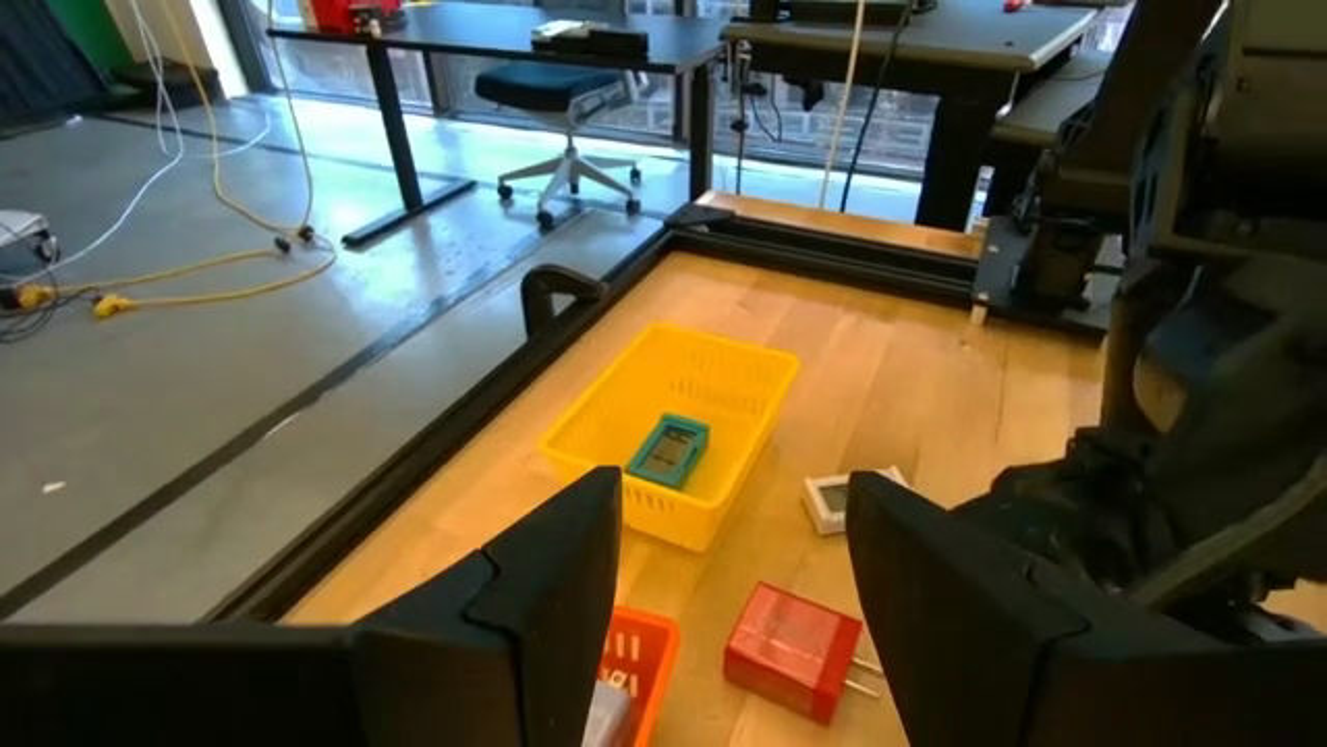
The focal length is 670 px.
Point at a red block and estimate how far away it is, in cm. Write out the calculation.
Pixel: (793, 644)
Edge pixels: (734, 629), (845, 674)
Size in the image = sqrt((845 - 734)^2 + (674 - 629)^2) = 120 px
Real size: about 5.4 cm
Distance = focal length * real size / size in the image = 670 * 5.4 / 120 = 30.2 cm
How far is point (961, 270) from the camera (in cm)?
64.7
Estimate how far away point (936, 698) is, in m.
0.077
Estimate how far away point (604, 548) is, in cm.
8.9
